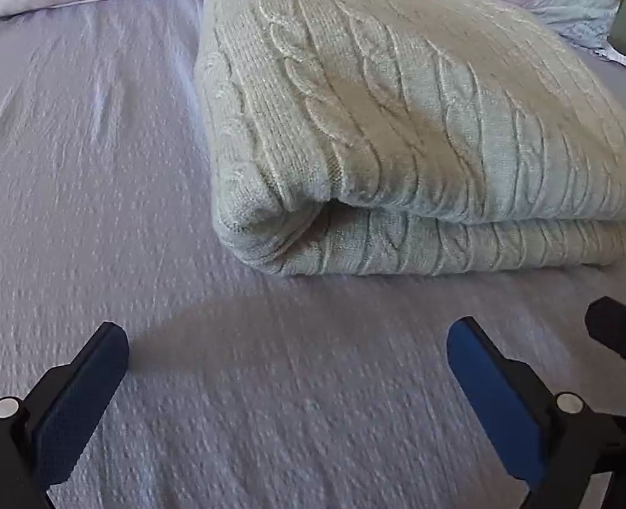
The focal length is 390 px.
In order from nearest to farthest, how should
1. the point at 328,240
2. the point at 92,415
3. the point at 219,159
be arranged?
the point at 92,415
the point at 219,159
the point at 328,240

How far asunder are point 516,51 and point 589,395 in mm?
172

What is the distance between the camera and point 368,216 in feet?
0.446

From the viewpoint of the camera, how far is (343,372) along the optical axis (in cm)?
12.6

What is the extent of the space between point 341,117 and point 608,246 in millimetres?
162

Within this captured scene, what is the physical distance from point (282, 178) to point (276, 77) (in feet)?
0.121

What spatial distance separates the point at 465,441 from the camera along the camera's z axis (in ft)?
0.392

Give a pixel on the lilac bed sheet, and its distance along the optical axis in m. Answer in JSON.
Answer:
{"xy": [9, 214], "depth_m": 0.122}

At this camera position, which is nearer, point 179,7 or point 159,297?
point 159,297

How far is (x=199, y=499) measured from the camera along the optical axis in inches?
3.76

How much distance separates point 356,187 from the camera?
99 mm

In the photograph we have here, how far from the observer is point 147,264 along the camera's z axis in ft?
0.417

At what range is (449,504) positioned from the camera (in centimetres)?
10.7

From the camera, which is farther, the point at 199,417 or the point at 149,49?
the point at 149,49

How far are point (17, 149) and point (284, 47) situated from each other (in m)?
0.134

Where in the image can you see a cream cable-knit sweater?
(415, 119)

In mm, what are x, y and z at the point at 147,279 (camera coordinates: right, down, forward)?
(-57, 9, 125)

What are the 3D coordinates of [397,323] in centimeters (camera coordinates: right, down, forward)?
(3.1, 2.6, 13.9)

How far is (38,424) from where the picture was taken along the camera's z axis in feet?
0.202
